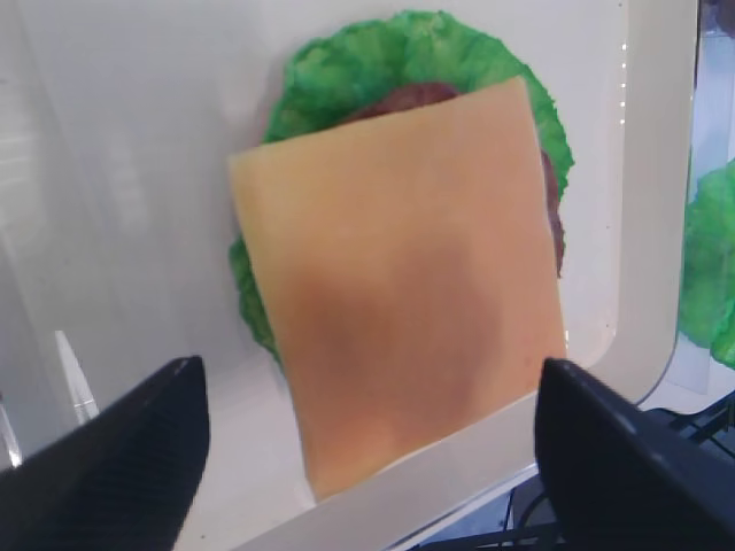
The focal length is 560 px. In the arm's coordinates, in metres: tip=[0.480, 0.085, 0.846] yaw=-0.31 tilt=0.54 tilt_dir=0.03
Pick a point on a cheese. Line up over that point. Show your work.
Cheese: at (396, 288)
Going straight down, the gripper lands at: (338, 354)
Offset right in the image ≈ 0.015 m
Offset up in the image ≈ 0.015 m
Image right, in the arm's axes = (cos(yaw), sin(yaw)) = (cos(-0.31), sin(-0.31)) = (0.952, -0.305)
Image up, in the arm's axes = (-sin(yaw), cos(yaw)) = (0.305, 0.952)
Move = offset right × image right + offset up × image up = 0.015 × (0.952, -0.305) + 0.015 × (0.305, 0.952) = (0.019, 0.010) m
New position = tip + move = (0.480, 0.085) + (0.019, 0.010) = (0.499, 0.095) m
Length of the move = √(0.019² + 0.010²) = 0.021 m
Already lined up (within 0.02 m)? 0.021 ≥ 0.02, so no
